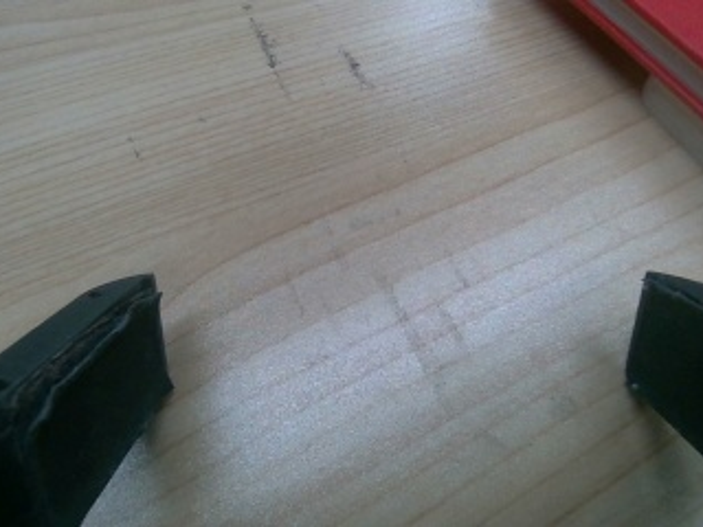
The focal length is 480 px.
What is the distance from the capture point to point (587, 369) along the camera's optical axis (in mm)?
99

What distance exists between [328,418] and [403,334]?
23 millimetres

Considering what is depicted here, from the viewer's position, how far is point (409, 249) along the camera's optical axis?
0.111 meters

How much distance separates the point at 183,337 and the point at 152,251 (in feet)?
0.076

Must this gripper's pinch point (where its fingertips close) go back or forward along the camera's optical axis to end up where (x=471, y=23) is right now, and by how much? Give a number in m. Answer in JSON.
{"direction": "forward", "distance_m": 0.031}

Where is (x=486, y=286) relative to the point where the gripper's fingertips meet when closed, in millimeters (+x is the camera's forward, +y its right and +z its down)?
(-7, 22, -2)

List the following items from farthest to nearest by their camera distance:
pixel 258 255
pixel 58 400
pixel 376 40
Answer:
pixel 376 40 > pixel 258 255 > pixel 58 400

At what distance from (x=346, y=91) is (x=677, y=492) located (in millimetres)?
118

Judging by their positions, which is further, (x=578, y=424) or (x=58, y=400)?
(x=578, y=424)

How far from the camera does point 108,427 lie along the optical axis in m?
0.071

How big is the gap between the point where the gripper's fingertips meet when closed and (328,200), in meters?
0.027

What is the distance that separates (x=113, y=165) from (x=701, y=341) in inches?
5.02

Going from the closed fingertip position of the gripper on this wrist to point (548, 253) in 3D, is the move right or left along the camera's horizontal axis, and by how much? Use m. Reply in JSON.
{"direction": "right", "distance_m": 0.037}

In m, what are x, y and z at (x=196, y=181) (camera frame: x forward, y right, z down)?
(0.119, -0.039, -0.021)

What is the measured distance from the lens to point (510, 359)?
10.0 centimetres

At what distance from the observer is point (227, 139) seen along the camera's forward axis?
0.125 metres

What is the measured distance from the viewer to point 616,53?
139 millimetres

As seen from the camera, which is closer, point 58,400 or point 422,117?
point 58,400

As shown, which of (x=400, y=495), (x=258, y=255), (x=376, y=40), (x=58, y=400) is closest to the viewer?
(x=58, y=400)

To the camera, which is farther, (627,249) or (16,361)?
(627,249)

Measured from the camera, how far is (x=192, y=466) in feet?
0.298

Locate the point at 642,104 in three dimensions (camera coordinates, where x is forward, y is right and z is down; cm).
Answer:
(13.0, 7.9, -4.3)

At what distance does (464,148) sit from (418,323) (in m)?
0.050

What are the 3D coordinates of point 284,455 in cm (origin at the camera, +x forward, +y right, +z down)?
(9.2, -1.3, 3.7)

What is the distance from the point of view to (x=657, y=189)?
11.8 cm

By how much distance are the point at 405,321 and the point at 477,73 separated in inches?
3.06

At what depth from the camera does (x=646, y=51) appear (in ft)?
0.396
